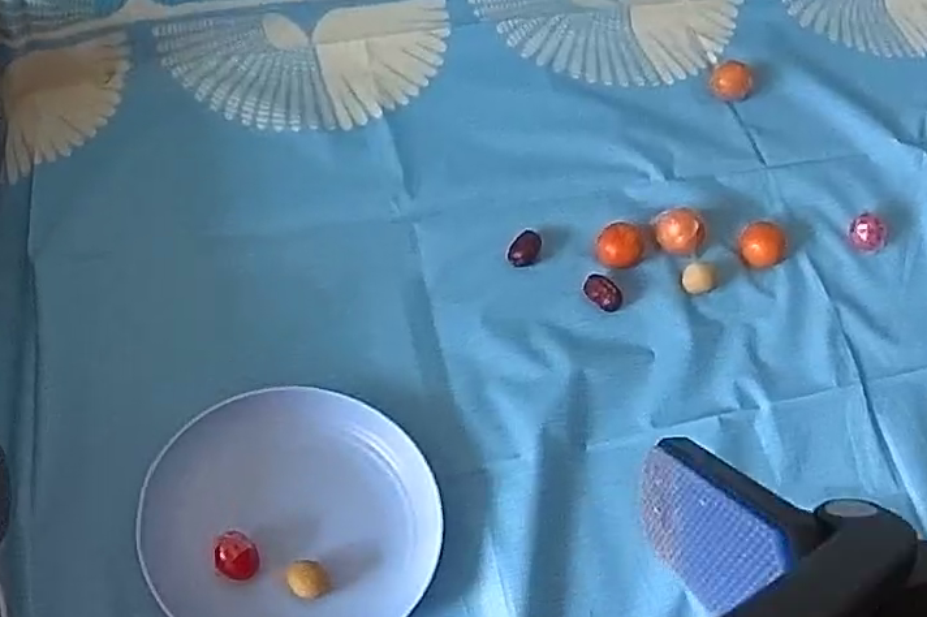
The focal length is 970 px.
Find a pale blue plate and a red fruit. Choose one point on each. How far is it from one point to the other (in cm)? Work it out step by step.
Pale blue plate: at (346, 449), depth ≈ 65.1 cm
Red fruit: at (237, 556), depth ≈ 58.6 cm
Gap across the image ≈ 8.9 cm
Depth gap = 65.1 - 58.6 = 6.5 cm
Total distance = sqrt(gap across the image^2 + depth gap^2) = sqrt(8.9^2 + 6.5^2) = 11.0 cm
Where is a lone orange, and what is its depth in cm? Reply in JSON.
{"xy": [731, 80], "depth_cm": 81.9}
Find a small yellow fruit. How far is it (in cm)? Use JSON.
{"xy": [307, 579], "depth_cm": 59.1}
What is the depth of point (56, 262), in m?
0.758
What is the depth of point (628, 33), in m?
0.892
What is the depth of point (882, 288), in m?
0.707
